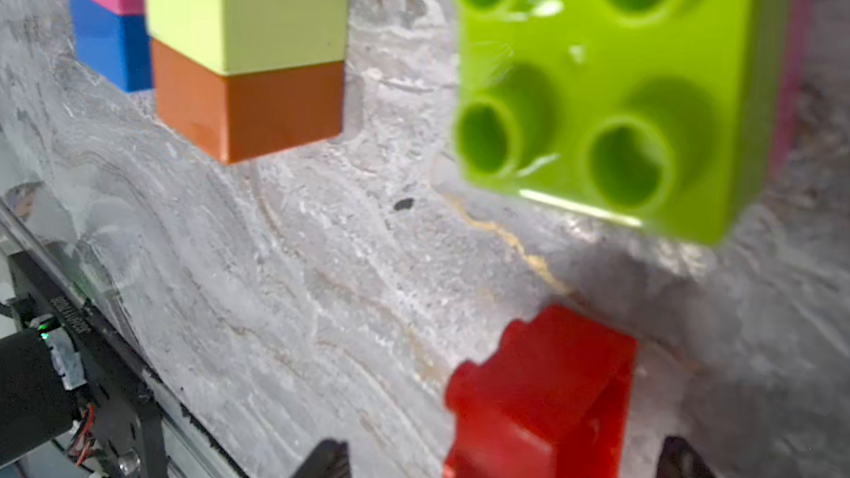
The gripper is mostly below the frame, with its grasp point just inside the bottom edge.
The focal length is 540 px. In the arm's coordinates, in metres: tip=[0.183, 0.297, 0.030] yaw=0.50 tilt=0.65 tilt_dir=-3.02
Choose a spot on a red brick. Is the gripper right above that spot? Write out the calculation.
Red brick: pixel (542, 400)
Going straight down, the gripper lands at: (509, 471)
Gap right in the picture ≈ 0.007 m
Gap up in the picture ≈ 0.017 m
Picture right, in the arm's axes = (cos(yaw), sin(yaw)) = (cos(0.50), sin(0.50)) = (0.878, 0.479)
Picture up, in the arm's axes = (-sin(yaw), cos(yaw)) = (-0.479, 0.878)
Move = gap right × picture right + gap up × picture up = 0.007 × (0.878, 0.479) + 0.017 × (-0.479, 0.878) = (-0.002, 0.018) m
Goal = tip + move = (0.183, 0.297) + (-0.002, 0.018) = (0.181, 0.315) m
Length of the move = √((-0.002)² + 0.018²) = 0.018 m
Lined up (within 0.02 m)? 0.018 < 0.02, so yes
